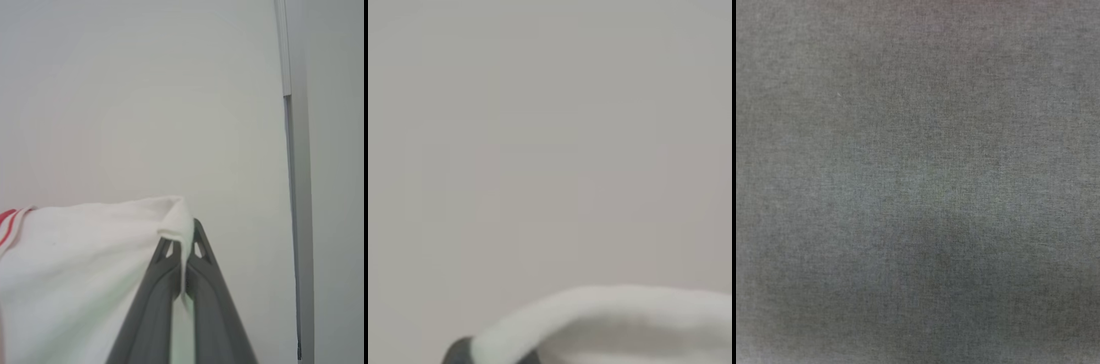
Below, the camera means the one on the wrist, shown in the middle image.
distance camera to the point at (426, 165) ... 0.28 m
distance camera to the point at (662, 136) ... 0.30 m
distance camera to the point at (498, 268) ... 0.28 m
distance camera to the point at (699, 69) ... 0.31 m
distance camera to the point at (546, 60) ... 0.29 m
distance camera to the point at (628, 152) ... 0.30 m
